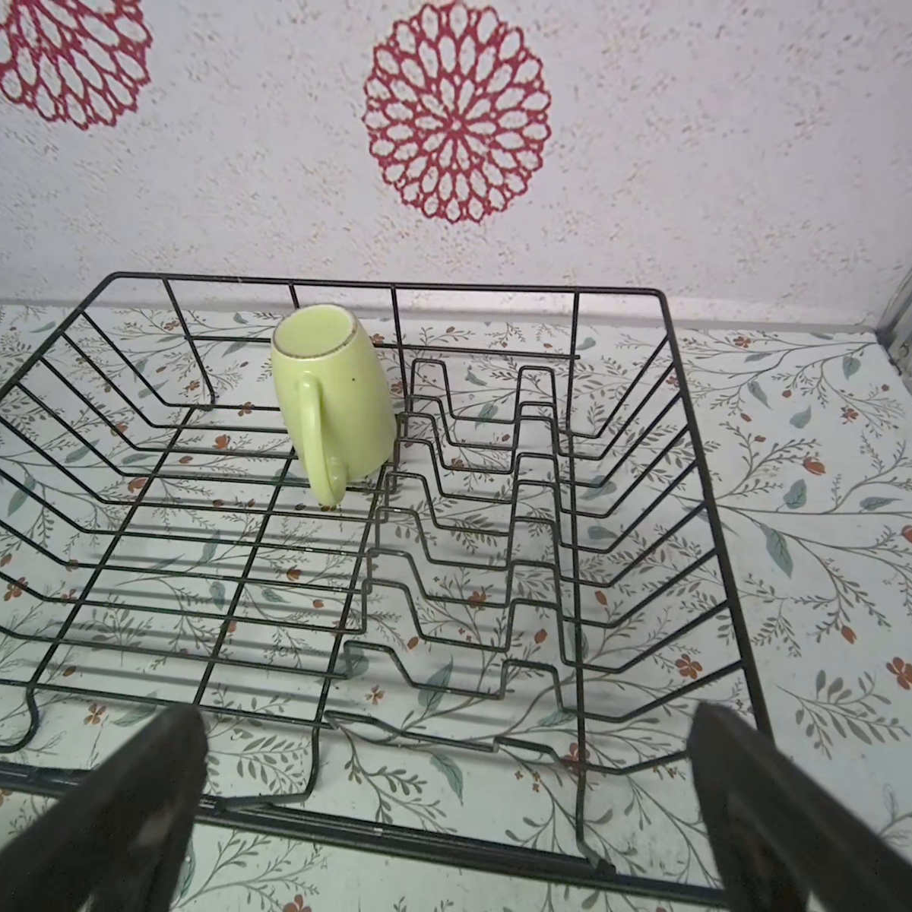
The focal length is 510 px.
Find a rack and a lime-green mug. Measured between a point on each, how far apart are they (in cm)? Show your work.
Rack: at (478, 634), depth ≈ 34.2 cm
Lime-green mug: at (330, 384), depth ≈ 33.9 cm
Offset in the image plane ≈ 18.4 cm
Depth offset = 34.2 - 33.9 = 0.3 cm
Total distance = √(offset in the image plane² + depth offset²) = √(18.4² + 0.3²) = 18.4 cm
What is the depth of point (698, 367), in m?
0.490
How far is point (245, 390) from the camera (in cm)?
50.8
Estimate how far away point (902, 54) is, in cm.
39.3
